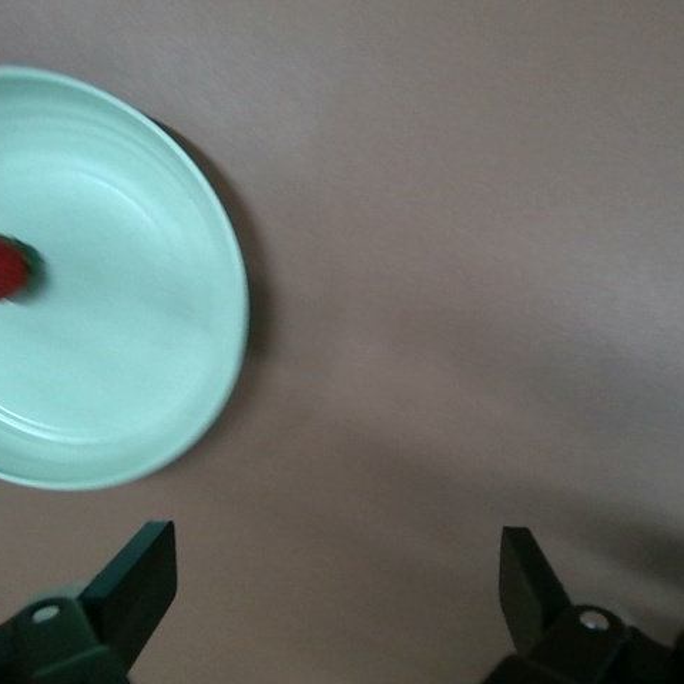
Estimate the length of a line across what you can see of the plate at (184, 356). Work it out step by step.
Real span ≈ 19.3 cm
Opposite edges: (81, 83), (81, 489)
Apparent span = 489 − 83 = 406 px
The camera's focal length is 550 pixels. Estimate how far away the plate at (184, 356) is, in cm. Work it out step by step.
Depth = focal length × real span ÷ apparent span = 550 × 19.3 ÷ 406 = 26.1 cm
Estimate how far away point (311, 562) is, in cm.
31.6
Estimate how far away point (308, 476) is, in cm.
30.4
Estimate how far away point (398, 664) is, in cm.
33.1
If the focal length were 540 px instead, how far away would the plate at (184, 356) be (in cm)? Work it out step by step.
Depth = focal length × real span ÷ apparent span = 540 × 19.3 ÷ 406 = 25.7 cm
